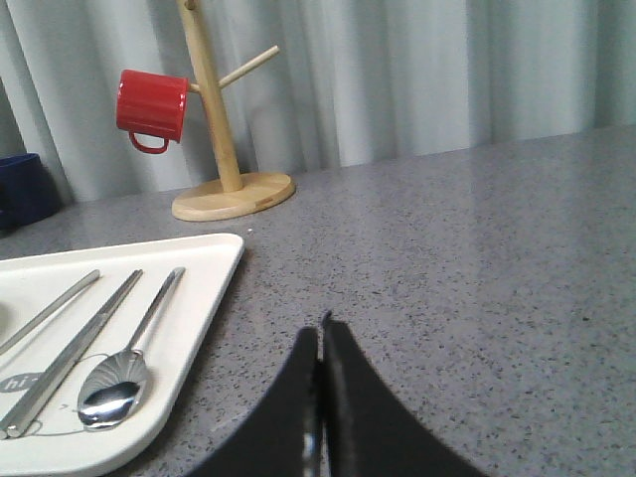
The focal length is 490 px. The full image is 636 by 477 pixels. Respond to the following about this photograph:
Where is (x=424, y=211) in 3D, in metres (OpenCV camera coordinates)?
(0.105, -0.015, 0.467)

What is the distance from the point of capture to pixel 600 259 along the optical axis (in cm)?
33.6

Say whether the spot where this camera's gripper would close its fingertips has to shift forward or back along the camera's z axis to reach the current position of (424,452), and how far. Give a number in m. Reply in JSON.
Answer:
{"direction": "back", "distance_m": 0.051}

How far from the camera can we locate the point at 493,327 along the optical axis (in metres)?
0.28

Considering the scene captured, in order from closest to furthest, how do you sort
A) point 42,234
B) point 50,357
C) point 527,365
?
point 527,365, point 50,357, point 42,234

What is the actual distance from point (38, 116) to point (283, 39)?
1.156 feet

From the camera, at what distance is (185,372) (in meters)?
0.27

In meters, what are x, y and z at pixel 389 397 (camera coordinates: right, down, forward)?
(0.012, 0.028, 0.081)

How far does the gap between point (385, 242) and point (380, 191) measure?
140mm

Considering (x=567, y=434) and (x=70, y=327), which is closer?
(x=567, y=434)

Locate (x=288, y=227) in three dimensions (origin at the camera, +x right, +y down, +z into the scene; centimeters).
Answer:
(-2.6, 0.0, 48.2)

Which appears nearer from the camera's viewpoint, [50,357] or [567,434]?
[567,434]

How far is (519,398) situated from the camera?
0.754 feet

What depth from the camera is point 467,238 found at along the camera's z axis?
399 mm

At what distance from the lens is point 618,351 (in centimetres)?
25.0

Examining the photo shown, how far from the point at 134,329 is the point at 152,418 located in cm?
12.0

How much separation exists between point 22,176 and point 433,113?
528 millimetres

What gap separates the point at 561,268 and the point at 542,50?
381 millimetres

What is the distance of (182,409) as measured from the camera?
0.26 metres

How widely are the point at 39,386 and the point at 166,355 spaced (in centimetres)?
7.2

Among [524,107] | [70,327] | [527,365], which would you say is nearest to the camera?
[527,365]

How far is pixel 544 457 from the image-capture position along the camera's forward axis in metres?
0.20

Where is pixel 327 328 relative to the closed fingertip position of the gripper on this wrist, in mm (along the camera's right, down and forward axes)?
(0, -9, -5)

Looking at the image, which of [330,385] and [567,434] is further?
[567,434]

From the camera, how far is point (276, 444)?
0.07 m

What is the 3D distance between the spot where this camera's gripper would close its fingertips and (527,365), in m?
0.17

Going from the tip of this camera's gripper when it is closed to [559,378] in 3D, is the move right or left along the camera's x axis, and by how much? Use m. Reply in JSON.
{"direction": "right", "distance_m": 0.116}
